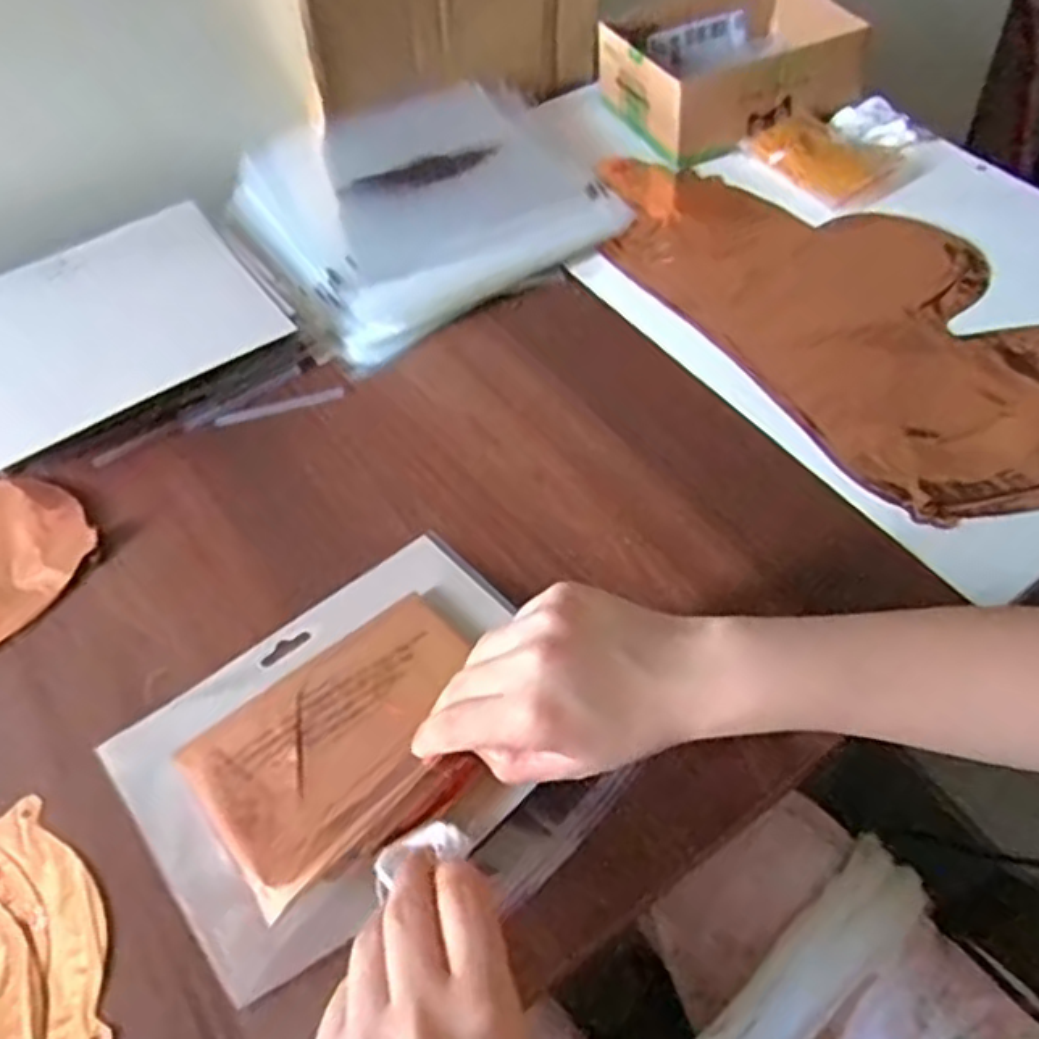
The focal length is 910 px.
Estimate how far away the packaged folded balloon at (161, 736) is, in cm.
43.7
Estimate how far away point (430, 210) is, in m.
0.655
